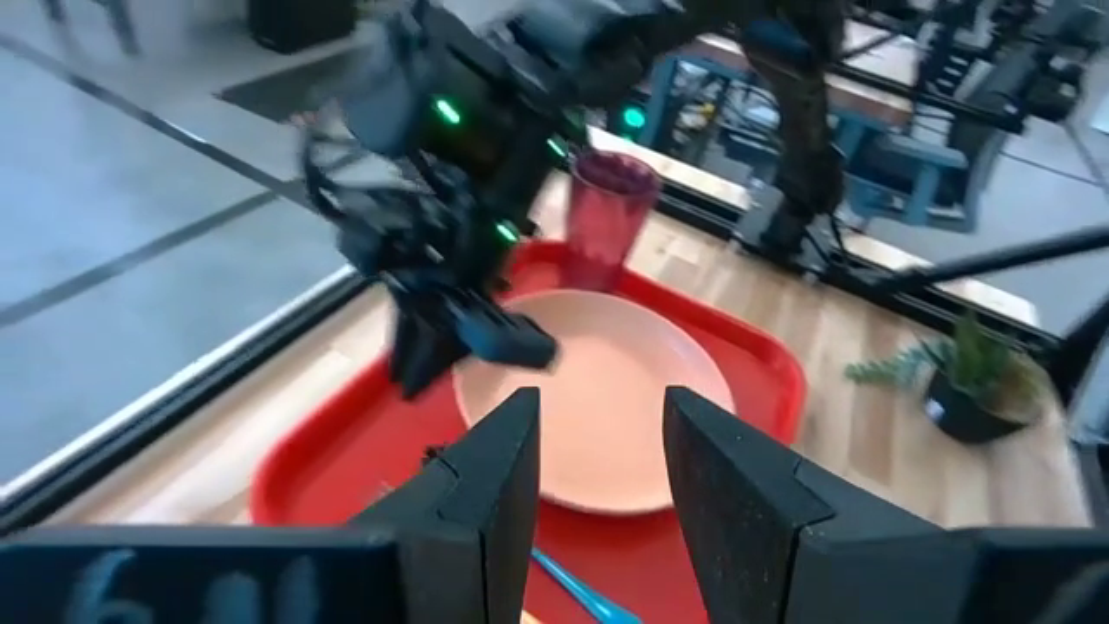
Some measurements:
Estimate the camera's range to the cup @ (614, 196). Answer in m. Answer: 0.511 m
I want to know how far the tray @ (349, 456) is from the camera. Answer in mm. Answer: 443 mm
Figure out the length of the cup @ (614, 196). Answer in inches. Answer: 5.5 in
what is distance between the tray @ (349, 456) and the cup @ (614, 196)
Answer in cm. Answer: 31.6 cm
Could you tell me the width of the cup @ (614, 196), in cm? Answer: 7.4 cm
